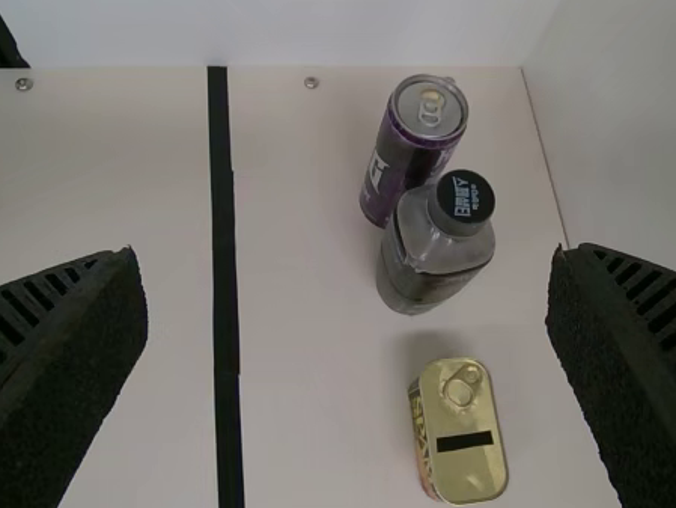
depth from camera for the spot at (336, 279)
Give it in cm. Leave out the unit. 50.8
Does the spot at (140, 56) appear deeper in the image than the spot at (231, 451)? Yes
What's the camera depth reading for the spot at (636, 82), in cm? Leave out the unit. 42.9
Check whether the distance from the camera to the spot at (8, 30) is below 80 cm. Yes
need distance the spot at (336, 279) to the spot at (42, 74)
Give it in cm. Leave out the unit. 32.7
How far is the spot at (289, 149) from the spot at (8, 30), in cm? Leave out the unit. 25.3
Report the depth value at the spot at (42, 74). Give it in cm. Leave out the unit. 55.0
